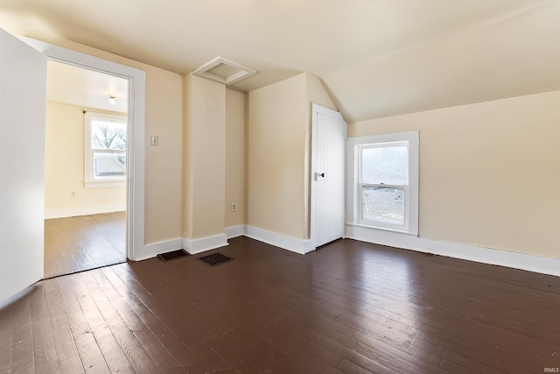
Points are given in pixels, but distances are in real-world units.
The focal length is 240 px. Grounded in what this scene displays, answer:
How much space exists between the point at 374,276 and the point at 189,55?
3097mm

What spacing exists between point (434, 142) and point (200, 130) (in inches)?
121

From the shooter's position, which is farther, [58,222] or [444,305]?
[58,222]

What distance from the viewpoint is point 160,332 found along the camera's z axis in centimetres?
161

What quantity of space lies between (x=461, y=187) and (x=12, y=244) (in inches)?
179

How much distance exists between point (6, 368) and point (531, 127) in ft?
15.2

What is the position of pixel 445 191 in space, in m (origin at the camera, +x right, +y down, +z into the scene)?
(2.12, 0.06, 3.12)

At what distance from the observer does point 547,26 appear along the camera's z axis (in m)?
2.02

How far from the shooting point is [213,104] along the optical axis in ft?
11.0

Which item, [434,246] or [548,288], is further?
[434,246]

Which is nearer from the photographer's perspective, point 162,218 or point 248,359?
point 248,359

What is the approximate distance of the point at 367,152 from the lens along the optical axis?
385cm

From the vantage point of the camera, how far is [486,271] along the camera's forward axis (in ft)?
8.61

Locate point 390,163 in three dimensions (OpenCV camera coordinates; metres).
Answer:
(1.65, -0.35, 3.64)

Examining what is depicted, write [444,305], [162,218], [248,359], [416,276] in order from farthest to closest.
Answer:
[162,218] → [416,276] → [444,305] → [248,359]

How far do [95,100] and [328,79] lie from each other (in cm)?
479

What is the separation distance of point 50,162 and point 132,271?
4455mm

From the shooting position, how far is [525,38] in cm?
216

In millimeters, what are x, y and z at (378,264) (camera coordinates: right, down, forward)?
(1139, 901, 2822)

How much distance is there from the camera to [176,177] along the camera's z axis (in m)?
3.26

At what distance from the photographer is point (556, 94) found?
8.25 feet

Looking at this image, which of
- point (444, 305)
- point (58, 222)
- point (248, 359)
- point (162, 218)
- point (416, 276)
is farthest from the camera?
point (58, 222)

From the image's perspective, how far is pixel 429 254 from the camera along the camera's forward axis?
316 centimetres
